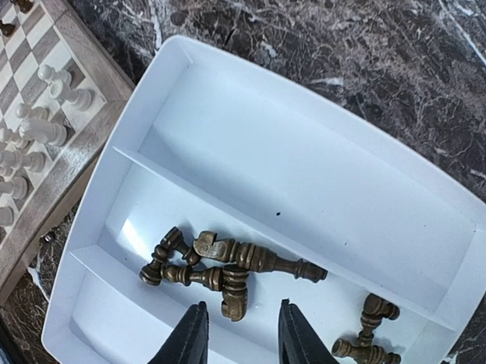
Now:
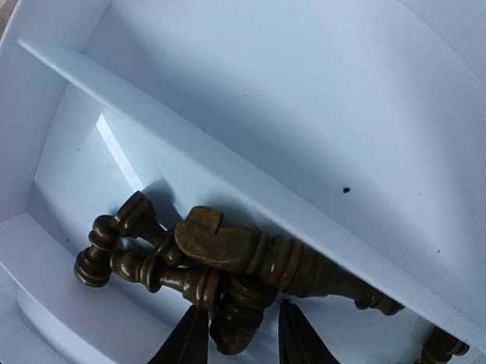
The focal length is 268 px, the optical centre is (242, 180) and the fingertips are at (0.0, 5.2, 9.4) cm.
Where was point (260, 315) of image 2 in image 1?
[244, 287]
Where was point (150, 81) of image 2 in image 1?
[176, 167]
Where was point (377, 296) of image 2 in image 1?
[301, 267]
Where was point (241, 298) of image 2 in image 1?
[231, 278]
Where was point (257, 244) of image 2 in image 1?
[232, 245]
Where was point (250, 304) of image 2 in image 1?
[235, 279]
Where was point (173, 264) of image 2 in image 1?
[193, 263]
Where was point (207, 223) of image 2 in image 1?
[208, 239]
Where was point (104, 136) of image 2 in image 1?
[152, 197]
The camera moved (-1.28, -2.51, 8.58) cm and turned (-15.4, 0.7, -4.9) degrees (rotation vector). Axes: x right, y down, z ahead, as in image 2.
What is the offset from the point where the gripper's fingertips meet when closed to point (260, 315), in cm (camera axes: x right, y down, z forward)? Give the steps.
In image 1: (244, 287)
Lens distortion: significant, but it mostly cancels in the depth
Without the rotation = (244, 287) rotated by (15.4, -0.7, 4.9) degrees = (235, 210)
Disparity in y = 210 - 315 = -105 px
Pixels from centre = 210 - 180 = 30 px
Depth = (focal length * move down - pixels from centre * move ahead) / disparity = (268 * (-2.51) - 30 * 8.58) / (-105) = (-672.68 - 257.4) / (-105) = -930.08 / (-105) = 8.9 cm
Right of the camera: about 0.6 cm
Down from the camera: about 4.9 cm
Offset = (right, down, depth) - fingertips = (0.6, 4.9, 8.9) - (0.0, 5.2, 9.4) = (0.6, -0.3, -0.5) cm
Would closing now pinch that exact spot? yes
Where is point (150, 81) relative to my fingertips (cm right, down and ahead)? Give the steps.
In image 1: (176, 167)
Lens distortion: too large to triangulate
Depth by eye: about 8.2 cm
Right of the camera: about -3.1 cm
Down from the camera: about -3.3 cm
Offset = (right, down, depth) - fingertips = (-3.1, -3.3, 8.2) - (0.0, 5.2, 9.4) = (-3.1, -8.5, -1.2) cm
Would closing now pinch that exact spot? no
